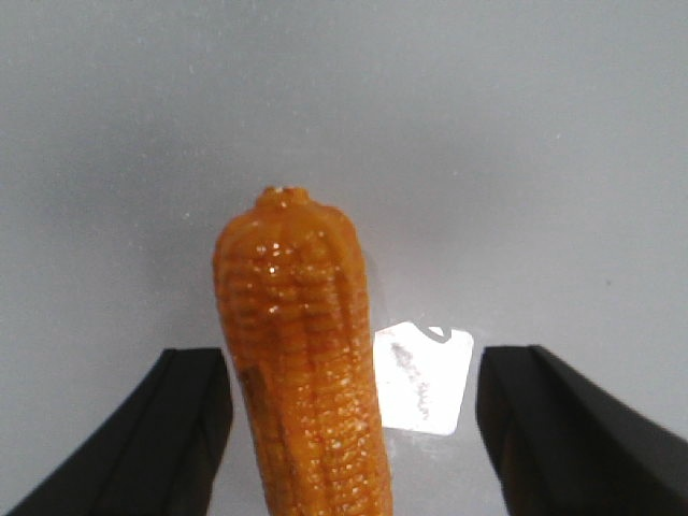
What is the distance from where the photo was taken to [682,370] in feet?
0.610

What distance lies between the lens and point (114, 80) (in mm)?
171

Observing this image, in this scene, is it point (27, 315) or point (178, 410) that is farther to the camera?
point (27, 315)

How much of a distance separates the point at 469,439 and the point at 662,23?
0.152m

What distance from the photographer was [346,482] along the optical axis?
0.476 ft

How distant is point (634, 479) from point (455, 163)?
0.394 ft

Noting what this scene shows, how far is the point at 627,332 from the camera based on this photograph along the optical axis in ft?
0.603

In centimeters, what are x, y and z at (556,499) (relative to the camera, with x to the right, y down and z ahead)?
(2.9, 3.4, 7.2)

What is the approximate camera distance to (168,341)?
0.182 metres

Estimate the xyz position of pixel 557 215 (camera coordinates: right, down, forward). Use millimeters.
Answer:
(73, -10, 178)

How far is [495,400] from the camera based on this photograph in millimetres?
99

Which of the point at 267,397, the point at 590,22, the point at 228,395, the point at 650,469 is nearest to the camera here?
the point at 650,469

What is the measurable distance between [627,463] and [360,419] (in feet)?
0.265

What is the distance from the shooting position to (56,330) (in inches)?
7.14

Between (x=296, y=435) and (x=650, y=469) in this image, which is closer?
(x=650, y=469)

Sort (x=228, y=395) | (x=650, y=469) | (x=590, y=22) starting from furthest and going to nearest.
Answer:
(x=590, y=22), (x=228, y=395), (x=650, y=469)

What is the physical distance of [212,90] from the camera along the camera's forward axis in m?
0.172

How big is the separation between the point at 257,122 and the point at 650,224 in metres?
0.136

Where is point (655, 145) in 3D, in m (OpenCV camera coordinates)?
(0.104, -0.033, 0.176)

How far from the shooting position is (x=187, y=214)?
0.580ft

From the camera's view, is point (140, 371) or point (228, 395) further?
point (140, 371)

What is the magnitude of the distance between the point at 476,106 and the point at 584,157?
4.0 cm

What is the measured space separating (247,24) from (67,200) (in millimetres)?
82
